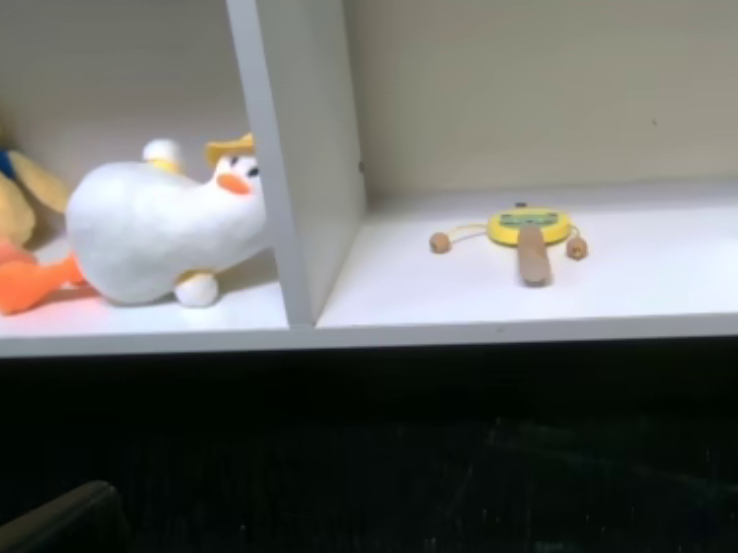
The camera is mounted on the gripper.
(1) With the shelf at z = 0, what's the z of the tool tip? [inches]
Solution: 3.4 inches.
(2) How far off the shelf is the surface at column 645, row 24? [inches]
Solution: 4.3 inches.
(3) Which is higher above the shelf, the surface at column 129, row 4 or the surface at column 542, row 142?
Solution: The surface at column 129, row 4.
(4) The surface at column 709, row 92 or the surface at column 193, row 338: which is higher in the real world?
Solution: The surface at column 709, row 92.
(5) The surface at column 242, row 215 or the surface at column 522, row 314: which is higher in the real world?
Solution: The surface at column 242, row 215.
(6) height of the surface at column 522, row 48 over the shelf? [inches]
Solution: 3.9 inches.
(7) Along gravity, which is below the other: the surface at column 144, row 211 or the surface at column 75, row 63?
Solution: The surface at column 144, row 211.
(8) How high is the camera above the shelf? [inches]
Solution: 6.3 inches.
